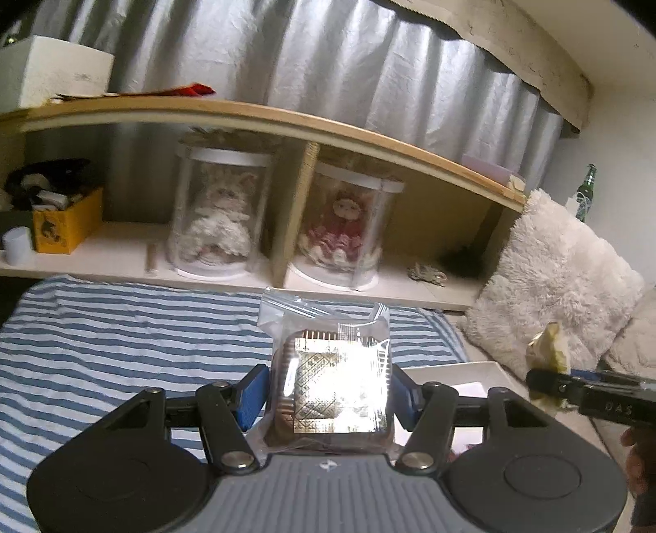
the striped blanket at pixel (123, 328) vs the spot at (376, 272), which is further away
The farther one is the spot at (376, 272).

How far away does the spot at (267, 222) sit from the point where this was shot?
I'd say 55.4 centimeters.

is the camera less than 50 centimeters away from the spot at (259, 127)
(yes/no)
Yes.

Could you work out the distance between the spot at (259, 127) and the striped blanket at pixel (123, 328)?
I'd say 33.3 centimeters.

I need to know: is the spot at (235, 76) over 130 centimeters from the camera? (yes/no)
No.

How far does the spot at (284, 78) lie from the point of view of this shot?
It's about 57.0 centimeters away.

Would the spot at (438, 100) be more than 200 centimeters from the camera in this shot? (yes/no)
No.

